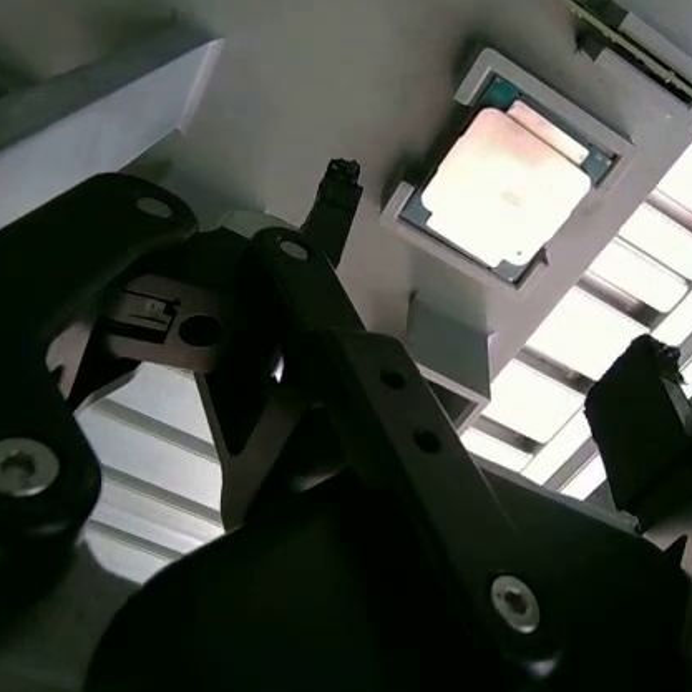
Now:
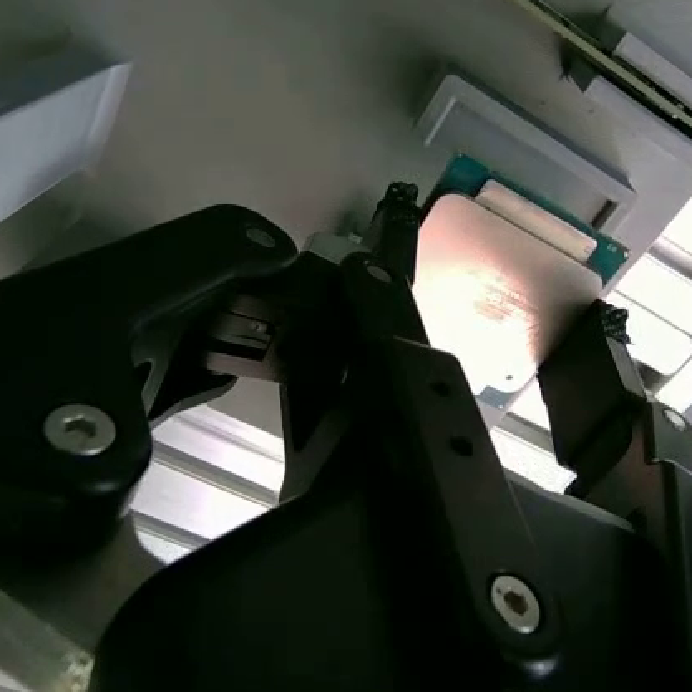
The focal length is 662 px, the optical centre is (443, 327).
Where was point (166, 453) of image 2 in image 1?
hidden
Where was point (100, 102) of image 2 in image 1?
[197, 73]
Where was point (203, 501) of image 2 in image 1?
hidden
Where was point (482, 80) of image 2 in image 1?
[511, 53]
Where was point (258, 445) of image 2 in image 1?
hidden
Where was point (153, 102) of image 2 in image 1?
[240, 71]
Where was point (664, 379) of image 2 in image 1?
[661, 316]
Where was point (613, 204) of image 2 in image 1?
[617, 157]
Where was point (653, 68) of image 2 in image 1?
[650, 41]
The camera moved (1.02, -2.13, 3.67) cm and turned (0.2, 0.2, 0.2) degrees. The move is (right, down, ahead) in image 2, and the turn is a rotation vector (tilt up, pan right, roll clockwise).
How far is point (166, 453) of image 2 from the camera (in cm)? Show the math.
In image 1: hidden, so can't triangulate
Depth ~ 24.4 cm
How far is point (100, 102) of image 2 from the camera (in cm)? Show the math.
In image 1: (197, 73)
Lens distortion: small
With the camera's turn undone = (197, 73) rotated by (-0.2, -0.2, -0.2) degrees = (194, 76)
Disparity in x = 194 - 100 = 94 px
Pixels from centre = 194 - 443 = -249 px
Depth = (focal length * move right - pixels from centre * move ahead) / disparity = (662 * 1.02 - (-249) * 3.67) / 94 = (675.24 - (-913.83)) / 94 = 1589.07 / 94 = 16.9 cm
